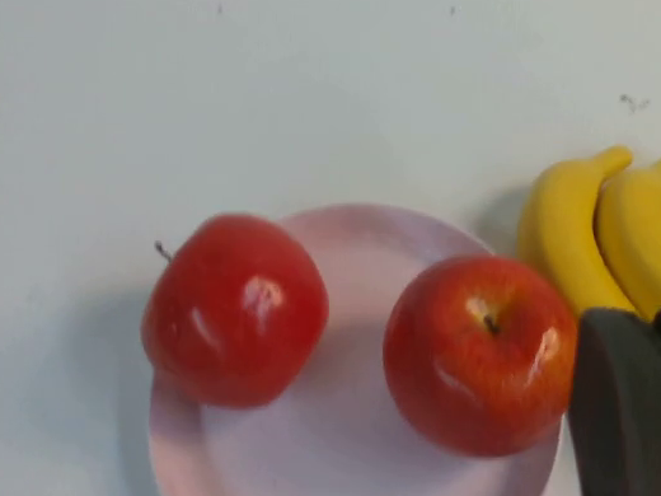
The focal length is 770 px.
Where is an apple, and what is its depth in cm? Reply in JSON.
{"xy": [481, 335], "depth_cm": 29.7}
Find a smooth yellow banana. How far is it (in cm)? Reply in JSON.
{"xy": [554, 235], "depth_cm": 35.9}
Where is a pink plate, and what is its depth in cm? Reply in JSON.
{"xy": [333, 439], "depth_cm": 35.3}
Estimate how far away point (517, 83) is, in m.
0.46
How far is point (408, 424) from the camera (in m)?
0.33
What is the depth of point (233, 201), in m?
0.43
